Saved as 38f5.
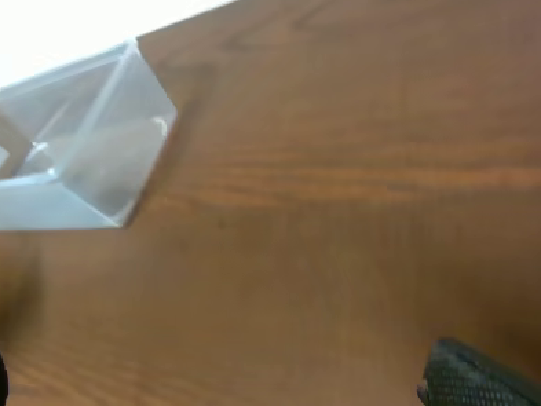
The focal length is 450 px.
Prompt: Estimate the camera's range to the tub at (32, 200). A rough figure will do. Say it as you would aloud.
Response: forty centimetres

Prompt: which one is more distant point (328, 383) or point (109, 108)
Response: point (109, 108)

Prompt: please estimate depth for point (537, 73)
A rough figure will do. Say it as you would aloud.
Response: thirty-three centimetres

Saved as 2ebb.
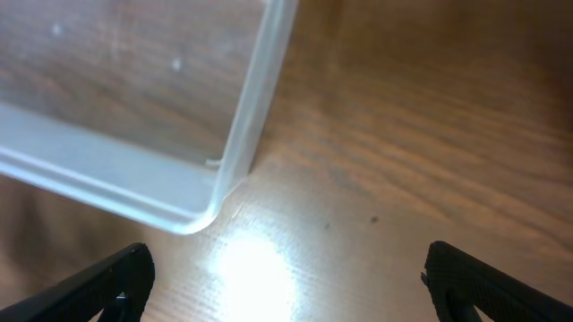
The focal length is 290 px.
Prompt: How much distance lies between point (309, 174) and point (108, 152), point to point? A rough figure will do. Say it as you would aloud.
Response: eighteen centimetres

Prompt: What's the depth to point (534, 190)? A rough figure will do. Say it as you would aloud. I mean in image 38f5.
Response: twenty-eight centimetres

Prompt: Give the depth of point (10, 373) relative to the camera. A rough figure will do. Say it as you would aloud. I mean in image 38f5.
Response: thirty-seven centimetres

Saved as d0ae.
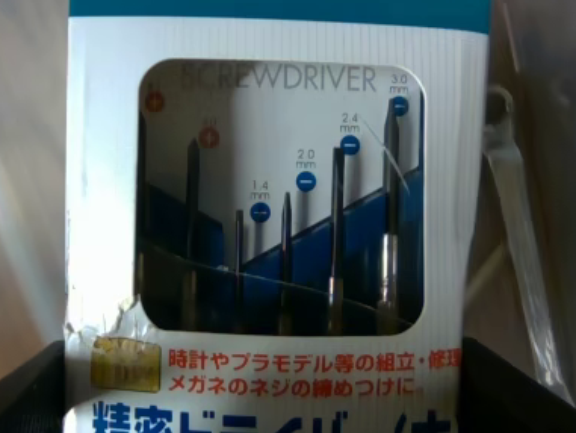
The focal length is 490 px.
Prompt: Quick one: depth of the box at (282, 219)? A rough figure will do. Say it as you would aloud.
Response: nine centimetres

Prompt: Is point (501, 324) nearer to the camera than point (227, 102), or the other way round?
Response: point (227, 102)

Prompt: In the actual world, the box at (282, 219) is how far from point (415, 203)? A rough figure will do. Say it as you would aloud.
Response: two centimetres

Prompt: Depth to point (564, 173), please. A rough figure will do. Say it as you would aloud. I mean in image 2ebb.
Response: twenty-one centimetres

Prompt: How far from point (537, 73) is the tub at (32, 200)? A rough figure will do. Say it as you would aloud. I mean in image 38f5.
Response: forty-two centimetres

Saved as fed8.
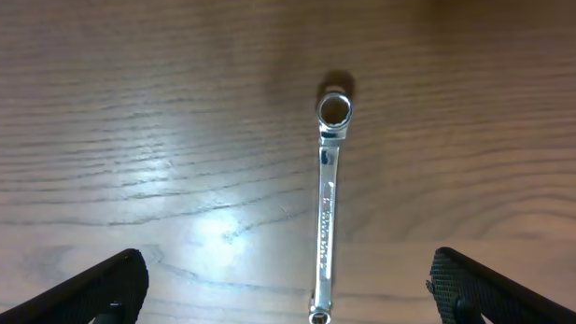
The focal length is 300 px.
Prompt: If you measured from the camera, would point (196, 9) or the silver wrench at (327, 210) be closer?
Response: point (196, 9)

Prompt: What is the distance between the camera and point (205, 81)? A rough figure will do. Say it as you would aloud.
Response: fifteen centimetres

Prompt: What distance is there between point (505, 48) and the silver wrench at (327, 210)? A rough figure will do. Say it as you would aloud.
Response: thirteen centimetres

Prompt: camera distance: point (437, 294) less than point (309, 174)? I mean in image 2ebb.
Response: yes

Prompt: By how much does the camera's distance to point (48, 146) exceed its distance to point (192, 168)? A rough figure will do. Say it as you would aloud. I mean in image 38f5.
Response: seventeen centimetres

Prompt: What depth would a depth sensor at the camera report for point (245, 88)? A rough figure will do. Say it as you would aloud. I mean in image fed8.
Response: sixteen centimetres

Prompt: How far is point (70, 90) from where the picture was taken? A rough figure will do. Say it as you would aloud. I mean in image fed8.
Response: fifteen centimetres

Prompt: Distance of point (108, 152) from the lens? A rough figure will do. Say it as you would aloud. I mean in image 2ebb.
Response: twenty-five centimetres

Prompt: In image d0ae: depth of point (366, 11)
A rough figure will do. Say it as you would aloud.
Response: eight centimetres

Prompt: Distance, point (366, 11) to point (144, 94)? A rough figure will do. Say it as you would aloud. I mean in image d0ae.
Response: four centimetres

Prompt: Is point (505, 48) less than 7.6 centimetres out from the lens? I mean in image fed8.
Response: no

